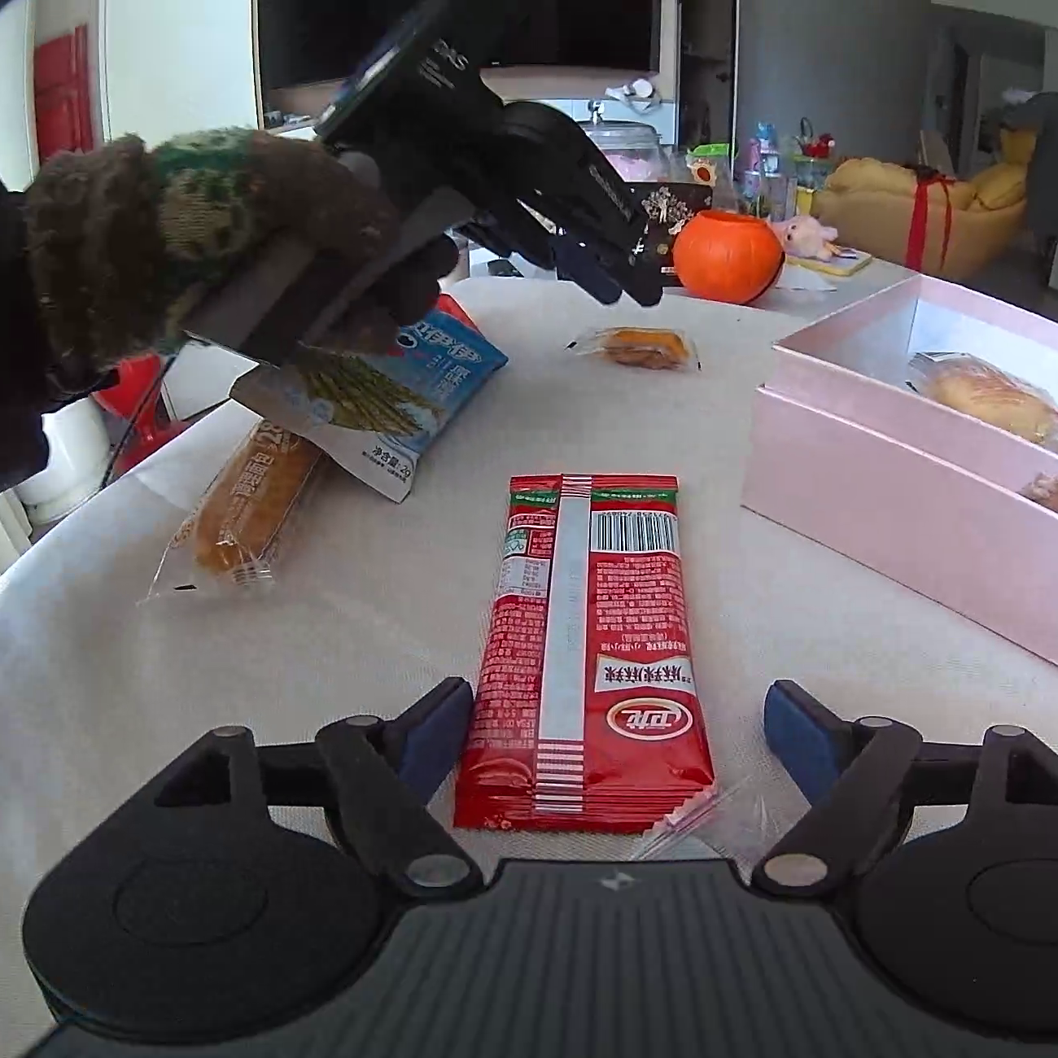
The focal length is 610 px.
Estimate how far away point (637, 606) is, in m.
0.179
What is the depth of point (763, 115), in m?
2.734
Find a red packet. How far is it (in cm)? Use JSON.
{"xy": [588, 721], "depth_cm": 14.9}
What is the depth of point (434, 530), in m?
0.222
